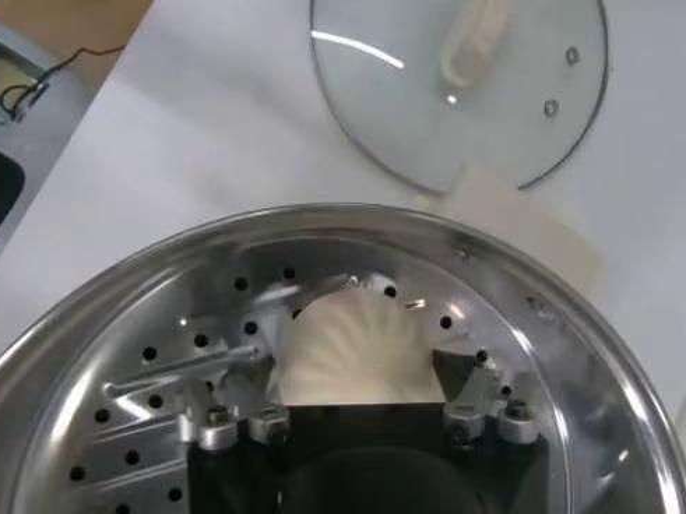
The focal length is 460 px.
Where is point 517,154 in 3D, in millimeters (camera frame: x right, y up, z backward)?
(160, 94, -423)

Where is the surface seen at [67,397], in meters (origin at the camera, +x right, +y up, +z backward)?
(-0.141, -0.072, -0.233)

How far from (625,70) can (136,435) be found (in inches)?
20.37

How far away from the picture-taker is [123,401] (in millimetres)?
237

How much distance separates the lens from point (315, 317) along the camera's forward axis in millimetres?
237

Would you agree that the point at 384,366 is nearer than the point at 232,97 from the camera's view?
Yes

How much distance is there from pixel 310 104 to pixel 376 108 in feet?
0.19

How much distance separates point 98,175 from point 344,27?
0.24 meters

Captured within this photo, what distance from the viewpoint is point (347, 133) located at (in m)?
0.40

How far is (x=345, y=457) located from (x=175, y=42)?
365 mm

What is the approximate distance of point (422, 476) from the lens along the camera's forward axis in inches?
5.01

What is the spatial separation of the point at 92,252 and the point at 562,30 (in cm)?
46.4

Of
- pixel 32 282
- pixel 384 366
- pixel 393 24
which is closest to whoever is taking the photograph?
pixel 384 366

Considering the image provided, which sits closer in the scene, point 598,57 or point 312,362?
point 312,362

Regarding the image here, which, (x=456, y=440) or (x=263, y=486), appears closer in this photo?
(x=263, y=486)

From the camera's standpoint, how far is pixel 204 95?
14.92 inches

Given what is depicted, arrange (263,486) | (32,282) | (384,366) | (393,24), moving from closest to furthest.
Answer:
(263,486) < (384,366) < (32,282) < (393,24)

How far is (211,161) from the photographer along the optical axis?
1.236 ft

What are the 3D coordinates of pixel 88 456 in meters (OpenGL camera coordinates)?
(-0.132, -0.103, -0.235)

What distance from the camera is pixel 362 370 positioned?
0.751 ft

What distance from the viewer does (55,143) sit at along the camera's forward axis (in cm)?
83.2

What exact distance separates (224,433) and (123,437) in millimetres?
130

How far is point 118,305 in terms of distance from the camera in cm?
23.4
